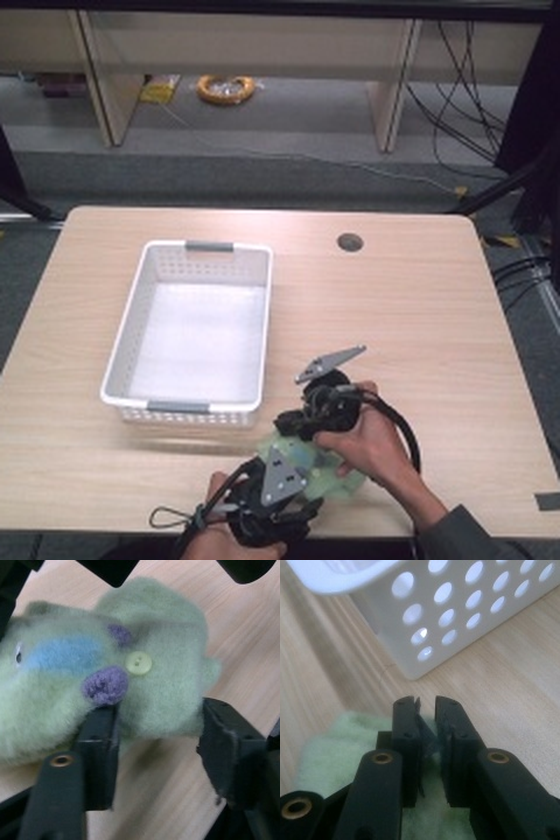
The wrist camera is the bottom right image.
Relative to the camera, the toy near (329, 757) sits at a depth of 5.2 in.
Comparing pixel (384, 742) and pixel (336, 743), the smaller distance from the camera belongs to pixel (384, 742).
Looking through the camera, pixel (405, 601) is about 3.6 in away.
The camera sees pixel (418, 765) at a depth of 3.1 in.
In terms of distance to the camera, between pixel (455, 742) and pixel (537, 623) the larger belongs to pixel (537, 623).
